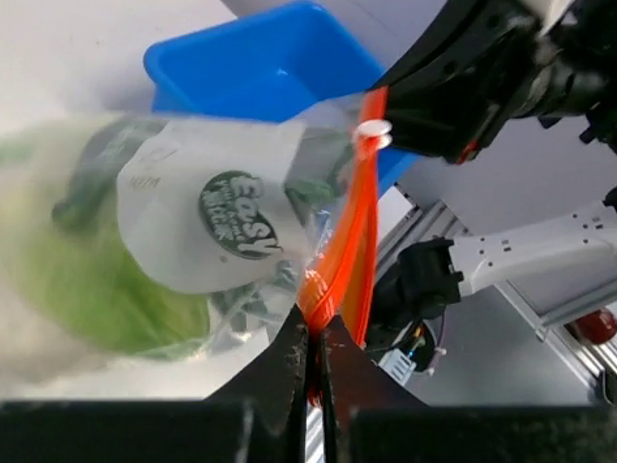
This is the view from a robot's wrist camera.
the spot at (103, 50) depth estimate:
71cm
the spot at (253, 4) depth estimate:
99cm
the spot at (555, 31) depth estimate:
31cm
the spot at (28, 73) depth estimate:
63cm
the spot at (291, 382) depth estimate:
9cm
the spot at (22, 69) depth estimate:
63cm
